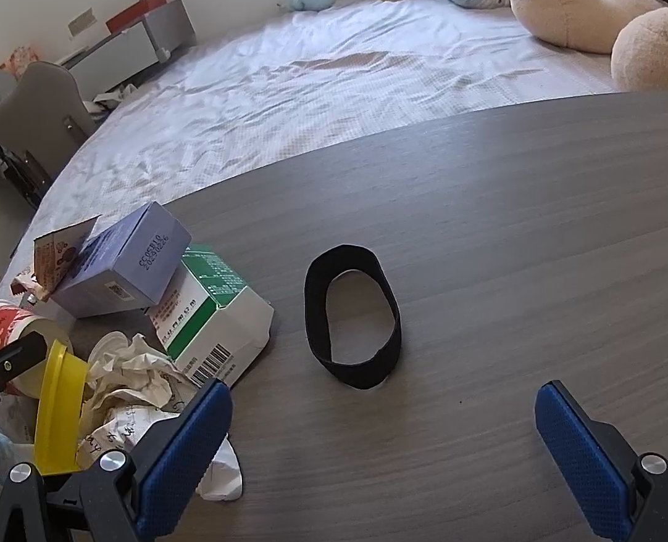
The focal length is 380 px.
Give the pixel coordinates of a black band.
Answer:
(354,324)

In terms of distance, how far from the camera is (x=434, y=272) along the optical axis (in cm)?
18.0

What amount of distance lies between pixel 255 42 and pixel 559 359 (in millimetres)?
1278

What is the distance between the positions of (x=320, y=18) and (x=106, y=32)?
1.076 meters

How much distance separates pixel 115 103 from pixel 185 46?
1.411 ft

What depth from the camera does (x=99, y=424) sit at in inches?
5.63

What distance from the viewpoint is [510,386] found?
13.3 centimetres

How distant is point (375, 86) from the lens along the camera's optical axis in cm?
57.0

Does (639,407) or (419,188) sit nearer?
(639,407)

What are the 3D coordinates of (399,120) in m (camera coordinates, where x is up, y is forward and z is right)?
(0.201, 0.472, 0.083)

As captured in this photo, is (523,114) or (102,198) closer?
(523,114)

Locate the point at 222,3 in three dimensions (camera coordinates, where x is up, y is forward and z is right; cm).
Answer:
(118.4, 133.4, -54.2)

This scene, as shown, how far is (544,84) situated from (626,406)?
0.534 metres

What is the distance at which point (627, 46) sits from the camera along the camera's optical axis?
30.2 cm

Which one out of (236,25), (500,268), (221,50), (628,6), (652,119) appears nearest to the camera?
(500,268)

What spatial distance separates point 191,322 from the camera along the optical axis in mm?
167

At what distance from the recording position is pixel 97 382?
0.496 ft

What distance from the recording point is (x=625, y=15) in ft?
1.447
